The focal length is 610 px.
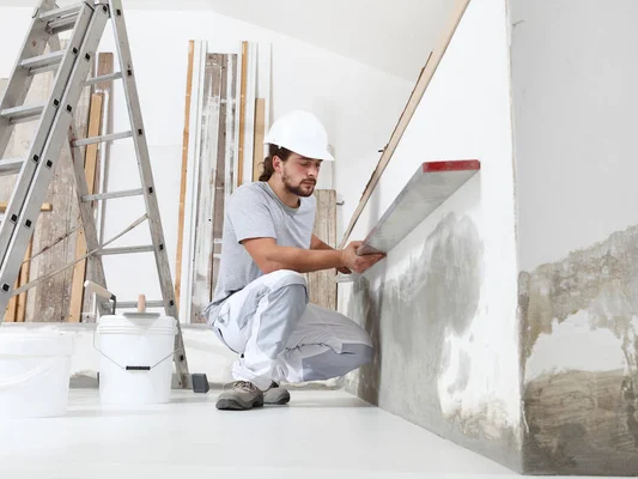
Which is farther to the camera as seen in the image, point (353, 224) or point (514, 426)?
point (353, 224)

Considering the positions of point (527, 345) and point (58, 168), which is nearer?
point (527, 345)

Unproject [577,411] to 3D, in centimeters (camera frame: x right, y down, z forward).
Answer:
(42, 28, 99)

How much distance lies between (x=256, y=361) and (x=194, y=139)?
337 cm

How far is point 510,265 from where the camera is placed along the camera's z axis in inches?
41.4

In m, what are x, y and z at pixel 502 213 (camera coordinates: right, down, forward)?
(0.33, -0.05, 1.10)

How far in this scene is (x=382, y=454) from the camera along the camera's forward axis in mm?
1196

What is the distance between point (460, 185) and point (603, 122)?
1.24ft

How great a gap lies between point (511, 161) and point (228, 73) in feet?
15.4

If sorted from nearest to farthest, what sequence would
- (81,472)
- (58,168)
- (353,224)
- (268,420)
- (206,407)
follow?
(81,472), (268,420), (206,407), (353,224), (58,168)

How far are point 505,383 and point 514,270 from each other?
0.20 metres

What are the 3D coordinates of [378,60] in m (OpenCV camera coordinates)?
(0.53, -1.58, 5.40)

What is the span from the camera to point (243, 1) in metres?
5.38

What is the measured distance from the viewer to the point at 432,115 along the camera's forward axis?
1.64 metres

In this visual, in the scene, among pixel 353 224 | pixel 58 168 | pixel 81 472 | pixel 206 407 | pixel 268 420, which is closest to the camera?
pixel 81 472

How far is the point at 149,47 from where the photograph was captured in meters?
5.52

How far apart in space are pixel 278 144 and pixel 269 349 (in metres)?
0.84

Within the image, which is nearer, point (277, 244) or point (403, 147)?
point (403, 147)

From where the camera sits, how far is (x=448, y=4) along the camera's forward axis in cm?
439

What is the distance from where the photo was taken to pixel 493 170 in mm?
1156

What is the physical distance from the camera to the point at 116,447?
122 cm

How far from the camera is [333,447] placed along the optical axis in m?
1.28

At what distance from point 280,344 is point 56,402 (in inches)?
30.5
